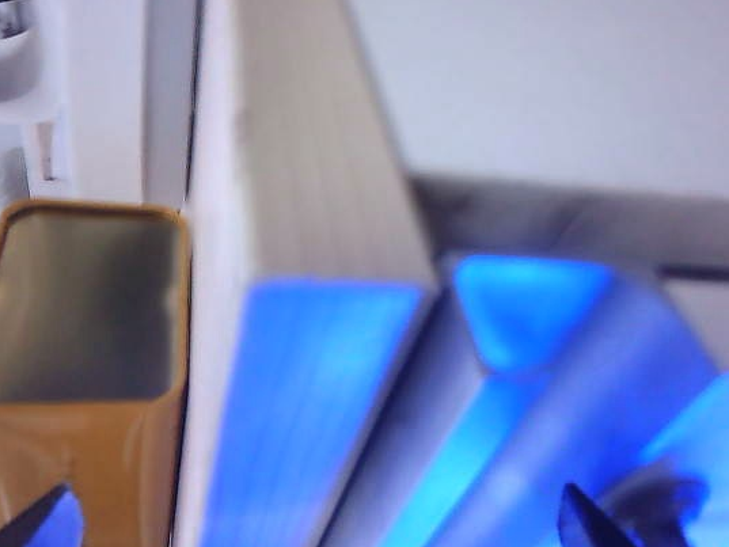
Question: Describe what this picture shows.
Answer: A blurry close-up shows an orange, rounded container on the left, a pale upright block-like shape with a blue-lit face in the middle, and other blue-lit shapes on the right, with dark tips at the bottom edge.

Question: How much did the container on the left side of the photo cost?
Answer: The photo can't show what that container cost, so I can't tell.

Question: Who's farther from the camera here, the spot at 312,382 or the spot at 581,479?
Answer: spot at 581,479

Question: Guess how far the rounded yellow-orange box seen at 73,379 is from the lens. Report lengths in m. No need to be exact. Digits only.
Answer: 0.17

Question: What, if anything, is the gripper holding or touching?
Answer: The gripper doesn't appear to be clearly holding anything, with only dark tips visible at the bottom edge of the photo.

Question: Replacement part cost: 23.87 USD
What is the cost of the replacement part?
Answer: The replacement part costs 23.87 USD.

